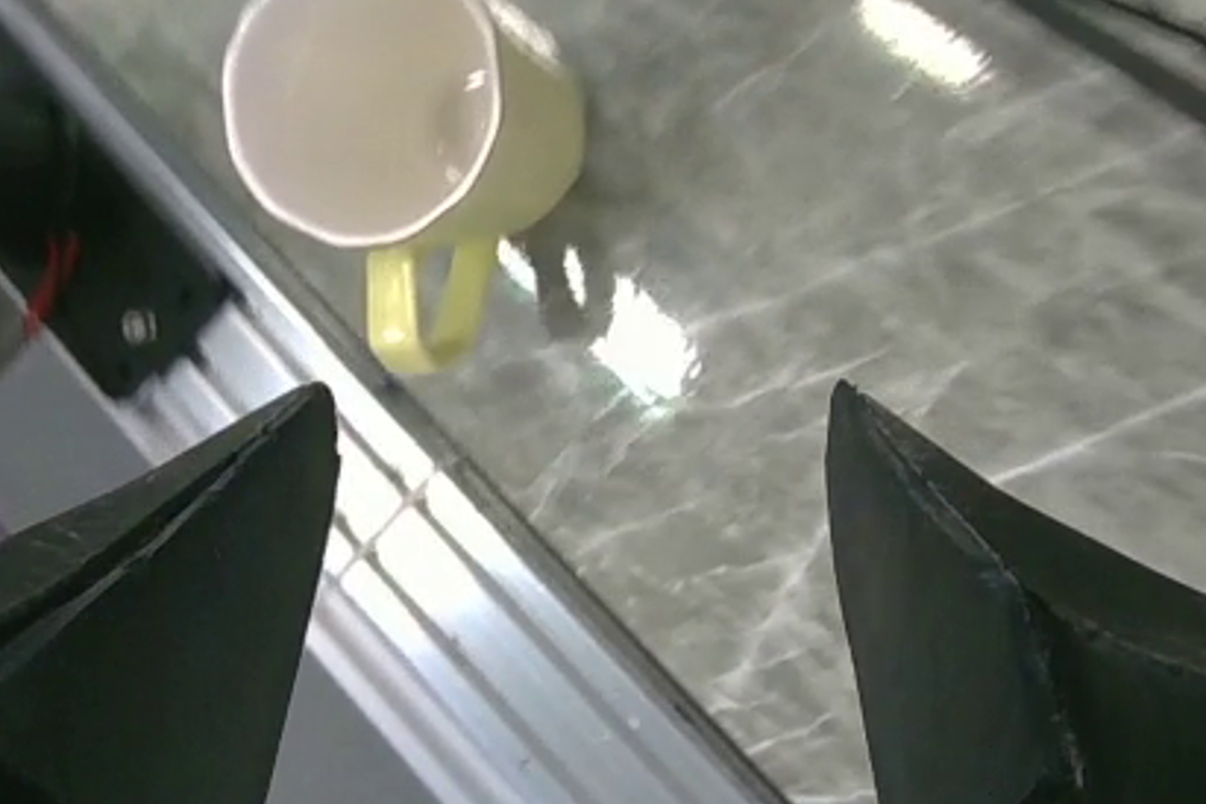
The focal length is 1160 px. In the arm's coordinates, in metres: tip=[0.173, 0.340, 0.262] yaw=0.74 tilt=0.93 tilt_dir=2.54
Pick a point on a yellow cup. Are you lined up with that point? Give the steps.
Yellow cup: at (406, 115)
Spot straight below the gripper: (823, 342)
Gap right in the picture ~ -0.129 m
Gap up in the picture ~ 0.073 m
Picture right, in the arm's axes = (cos(yaw), sin(yaw)) = (cos(0.74), sin(0.74)) = (0.738, 0.674)
Picture up, in the arm's axes = (-sin(yaw), cos(yaw)) = (-0.674, 0.738)
Move = gap right * picture right + gap up * picture up = -0.129 * (0.738, 0.674) + 0.073 * (-0.674, 0.738) = (-0.144, -0.033) m
Goal = tip + move = (0.173, 0.340) + (-0.144, -0.033) = (0.029, 0.307) m
Distance to move = sqrt((-0.144)**2 + (-0.033)**2) = 0.148 m
Lined up (within 0.02 m)? 0.148 >= 0.02, so no
